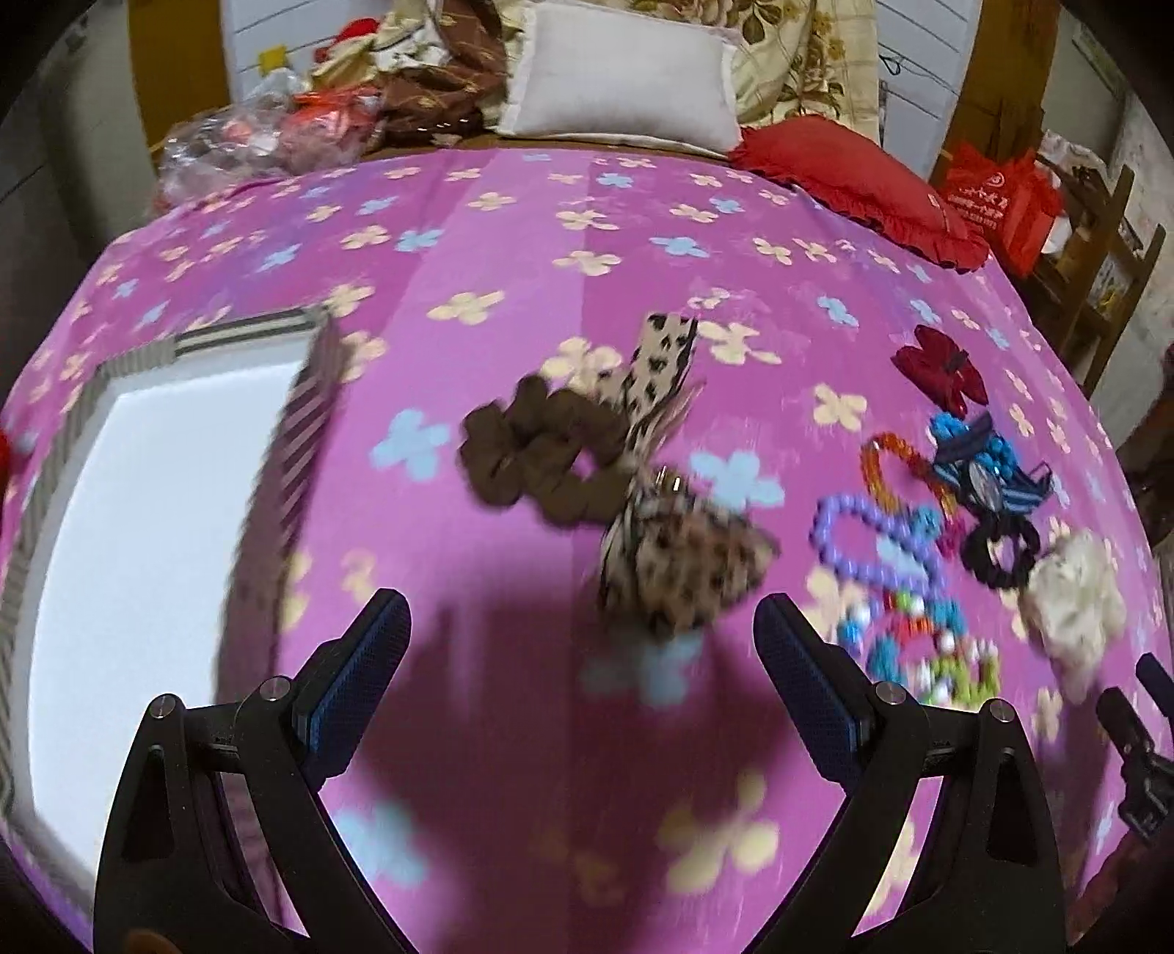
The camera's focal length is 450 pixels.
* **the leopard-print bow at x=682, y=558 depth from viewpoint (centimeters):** 14
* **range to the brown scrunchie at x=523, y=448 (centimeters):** 17
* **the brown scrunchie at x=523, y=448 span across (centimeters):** 4
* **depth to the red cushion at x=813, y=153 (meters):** 0.45
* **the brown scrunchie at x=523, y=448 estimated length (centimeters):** 7
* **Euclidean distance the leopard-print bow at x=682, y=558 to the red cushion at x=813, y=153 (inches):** 25
